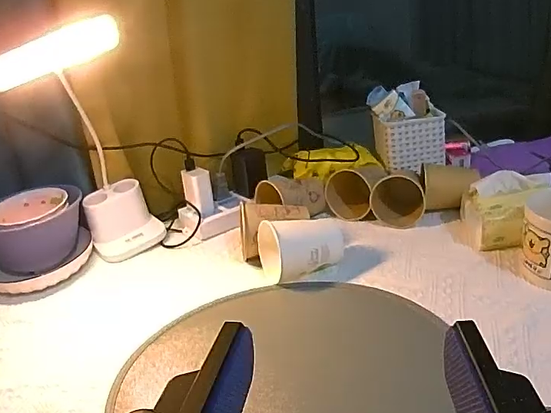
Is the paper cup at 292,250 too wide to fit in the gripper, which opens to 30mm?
yes

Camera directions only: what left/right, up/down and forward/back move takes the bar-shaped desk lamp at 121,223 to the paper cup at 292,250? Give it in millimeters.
259mm right, 24mm down, 117mm back

